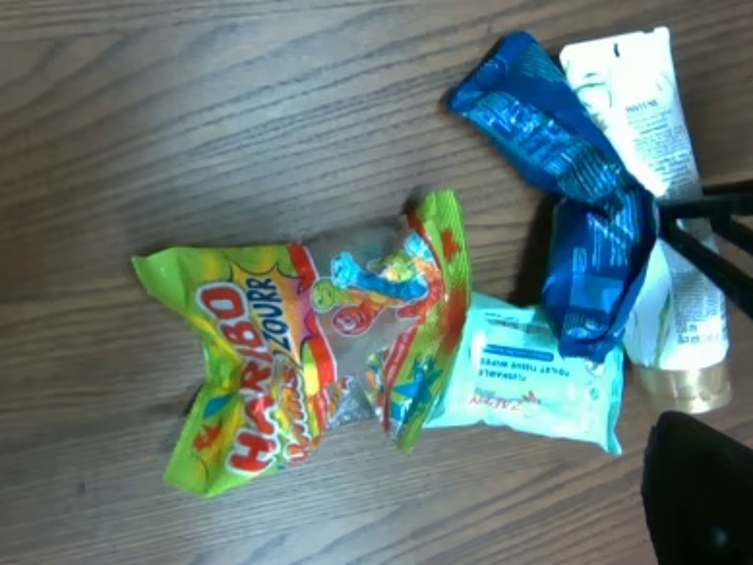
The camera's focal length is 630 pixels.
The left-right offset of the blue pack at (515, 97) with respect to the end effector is 109 millimeters right.
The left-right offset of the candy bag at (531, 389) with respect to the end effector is 124 millimeters right.
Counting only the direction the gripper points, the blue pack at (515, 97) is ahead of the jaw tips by 247 millimeters.
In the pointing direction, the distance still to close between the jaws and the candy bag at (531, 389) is 195 millimeters.
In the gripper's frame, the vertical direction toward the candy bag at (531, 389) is down.
